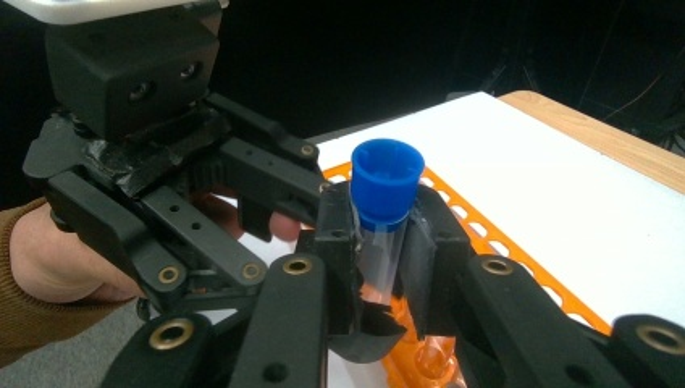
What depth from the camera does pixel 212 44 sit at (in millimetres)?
140

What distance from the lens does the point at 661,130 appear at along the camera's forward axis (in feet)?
4.329

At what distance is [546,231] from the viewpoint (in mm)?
324

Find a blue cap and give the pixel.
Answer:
[388, 183]

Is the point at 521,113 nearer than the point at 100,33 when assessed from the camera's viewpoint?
No

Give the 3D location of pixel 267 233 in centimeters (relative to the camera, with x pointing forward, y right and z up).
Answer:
(17.7, -3.7, -2.0)

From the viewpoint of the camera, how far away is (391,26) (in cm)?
113.4

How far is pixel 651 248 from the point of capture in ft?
0.986

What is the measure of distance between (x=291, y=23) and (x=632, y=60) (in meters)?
1.117

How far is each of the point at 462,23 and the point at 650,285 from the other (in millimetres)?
1266

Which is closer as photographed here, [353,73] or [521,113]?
[521,113]

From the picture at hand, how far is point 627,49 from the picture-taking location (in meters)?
1.141

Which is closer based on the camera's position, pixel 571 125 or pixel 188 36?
pixel 188 36

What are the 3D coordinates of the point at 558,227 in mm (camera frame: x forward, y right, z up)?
(328, 204, -31)

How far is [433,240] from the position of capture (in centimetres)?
7.2

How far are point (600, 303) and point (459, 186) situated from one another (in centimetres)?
16.3

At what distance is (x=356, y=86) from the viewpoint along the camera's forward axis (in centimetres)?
117.4

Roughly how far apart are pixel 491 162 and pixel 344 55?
31.58 inches
